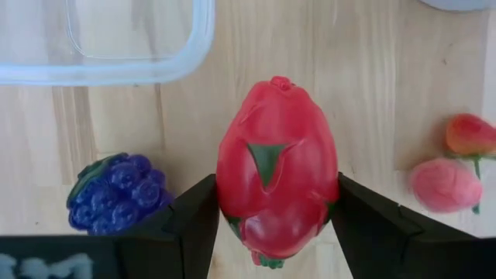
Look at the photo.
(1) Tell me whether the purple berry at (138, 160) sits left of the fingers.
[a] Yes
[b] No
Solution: [a] Yes
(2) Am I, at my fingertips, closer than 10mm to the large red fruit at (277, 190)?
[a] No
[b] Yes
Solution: [a] No
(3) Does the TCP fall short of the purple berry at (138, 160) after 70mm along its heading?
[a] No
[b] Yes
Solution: [a] No
